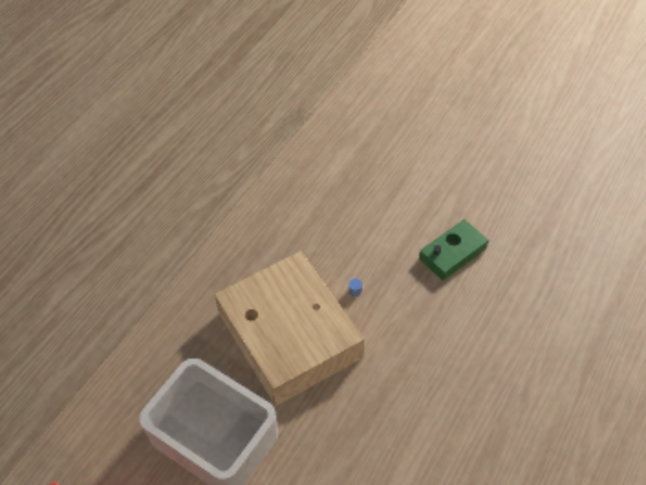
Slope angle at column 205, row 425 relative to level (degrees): 0
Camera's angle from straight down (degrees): 36
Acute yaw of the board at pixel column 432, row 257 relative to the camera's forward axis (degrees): 52
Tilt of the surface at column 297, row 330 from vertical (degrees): 90
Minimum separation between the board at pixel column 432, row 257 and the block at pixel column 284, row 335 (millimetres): 139
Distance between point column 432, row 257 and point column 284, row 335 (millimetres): 224
